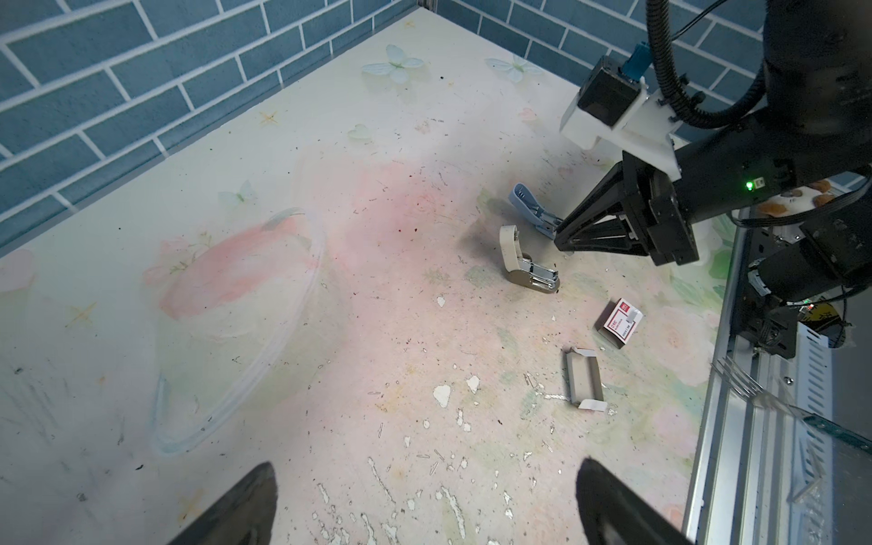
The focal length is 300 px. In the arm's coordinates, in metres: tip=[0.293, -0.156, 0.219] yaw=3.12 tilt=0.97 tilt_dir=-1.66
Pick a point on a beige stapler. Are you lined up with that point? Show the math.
Beige stapler: at (521, 264)
Where the gripper would land if lowered vertically: (397, 477)
Offset right in the picture ≈ 0.138 m
Offset up in the picture ≈ 0.202 m
Picture right, in the arm's axes = (cos(yaw), sin(yaw)) = (cos(3.12), sin(3.12)) = (-1.000, 0.022)
Picture up, in the arm's axes = (-sin(yaw), cos(yaw)) = (-0.022, -1.000)
Move = offset right × picture right + offset up × picture up = 0.138 × (-1.000, 0.022) + 0.202 × (-0.022, -1.000) = (-0.142, -0.199) m
New position = tip + move = (0.293, -0.156) + (-0.142, -0.199) = (0.151, -0.355) m
Length of the move = √((-0.142)² + (-0.199)²) = 0.244 m
Lined up (within 0.02 m)? 0.244 ≥ 0.02, so no
